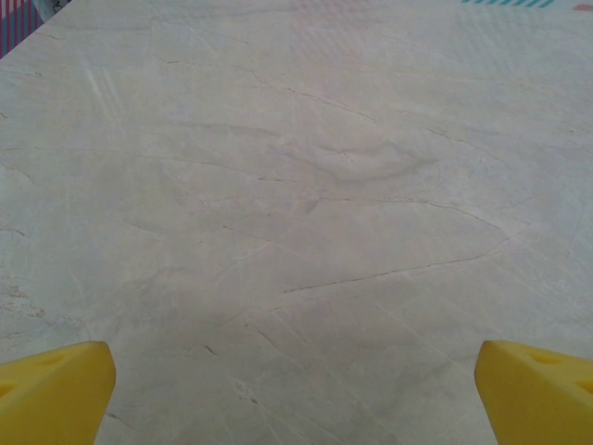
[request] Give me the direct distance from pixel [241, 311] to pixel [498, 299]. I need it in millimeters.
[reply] 117 mm
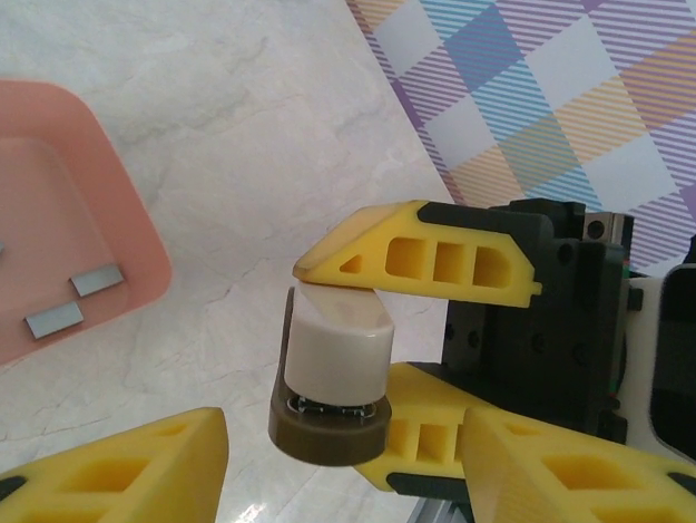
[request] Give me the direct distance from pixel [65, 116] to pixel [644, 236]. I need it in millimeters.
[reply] 698 mm
